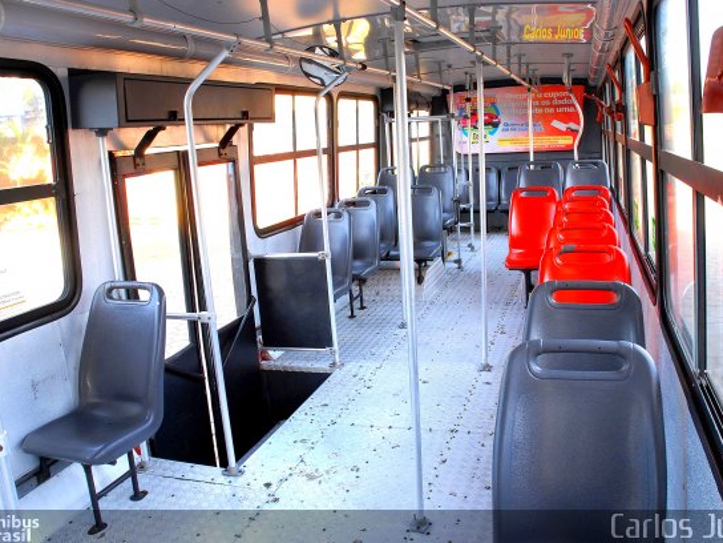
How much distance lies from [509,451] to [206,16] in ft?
9.87

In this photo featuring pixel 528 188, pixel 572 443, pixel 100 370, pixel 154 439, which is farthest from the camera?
pixel 528 188

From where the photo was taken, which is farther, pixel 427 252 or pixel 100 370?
pixel 427 252

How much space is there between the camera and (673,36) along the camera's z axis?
3.08 meters

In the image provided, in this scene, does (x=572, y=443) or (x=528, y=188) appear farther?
(x=528, y=188)

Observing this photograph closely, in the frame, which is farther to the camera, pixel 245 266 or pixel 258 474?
pixel 245 266

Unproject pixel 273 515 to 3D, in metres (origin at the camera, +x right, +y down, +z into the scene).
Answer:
(-0.41, 1.14, 3.54)

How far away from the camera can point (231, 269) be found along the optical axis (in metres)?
5.90

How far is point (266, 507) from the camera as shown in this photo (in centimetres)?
362

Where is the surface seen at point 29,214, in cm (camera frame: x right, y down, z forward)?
(-162, -28, 370)

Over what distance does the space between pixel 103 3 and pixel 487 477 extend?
115 inches

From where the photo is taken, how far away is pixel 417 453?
3342mm

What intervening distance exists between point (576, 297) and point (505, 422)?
7.18 feet

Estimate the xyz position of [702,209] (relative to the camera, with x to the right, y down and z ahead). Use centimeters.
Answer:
(105, -19, 232)

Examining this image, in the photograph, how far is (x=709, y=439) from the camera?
6.10ft

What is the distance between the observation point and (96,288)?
4.09 m

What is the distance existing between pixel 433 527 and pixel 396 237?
214 inches

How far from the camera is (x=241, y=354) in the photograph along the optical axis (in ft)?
19.0

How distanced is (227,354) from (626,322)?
3326 millimetres

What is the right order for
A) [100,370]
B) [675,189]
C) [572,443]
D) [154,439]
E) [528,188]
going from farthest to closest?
[528,188] > [154,439] > [100,370] > [675,189] > [572,443]

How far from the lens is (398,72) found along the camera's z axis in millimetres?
3126

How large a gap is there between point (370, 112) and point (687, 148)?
25.6ft

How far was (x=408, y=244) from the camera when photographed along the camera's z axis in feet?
11.0
